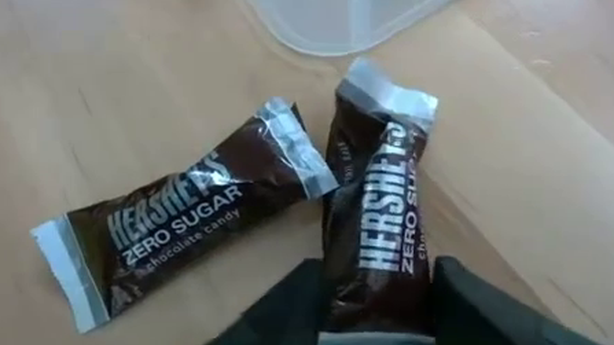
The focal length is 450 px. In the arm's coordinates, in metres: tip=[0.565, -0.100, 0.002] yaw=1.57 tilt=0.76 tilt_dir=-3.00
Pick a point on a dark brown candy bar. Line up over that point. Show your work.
Dark brown candy bar: at (120, 245)
Where the gripper would land: (387, 285)
Offset right in the image ≈ -0.065 m
Offset up in the image ≈ 0.009 m
Image right, in the arm's axes = (cos(yaw), sin(yaw)) = (cos(1.57), sin(1.57)) = (0.001, 1.000)
Image up, in the arm's axes = (-sin(yaw), cos(yaw)) = (-1.000, 0.001)
Move = offset right × image right + offset up × image up = -0.065 × (0.001, 1.000) + 0.009 × (-1.000, 0.001) = (-0.009, -0.065) m
Goal = tip + move = (0.565, -0.100) + (-0.009, -0.065) = (0.556, -0.165) m
Distance to move = √((-0.009)² + (-0.065)²) = 0.066 m
Lined up before moving (within 0.02 m)? 0.066 ≥ 0.02, so no
